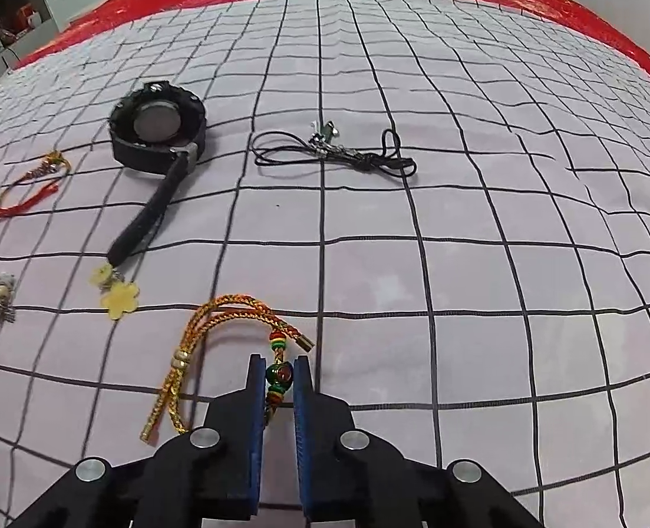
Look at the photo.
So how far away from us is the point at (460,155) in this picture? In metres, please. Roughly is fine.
0.21
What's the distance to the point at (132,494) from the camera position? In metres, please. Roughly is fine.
0.05
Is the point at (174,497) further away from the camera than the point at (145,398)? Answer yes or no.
No
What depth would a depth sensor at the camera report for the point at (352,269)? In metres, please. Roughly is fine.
0.16
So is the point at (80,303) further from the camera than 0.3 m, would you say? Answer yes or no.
No
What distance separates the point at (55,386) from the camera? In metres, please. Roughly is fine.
0.13
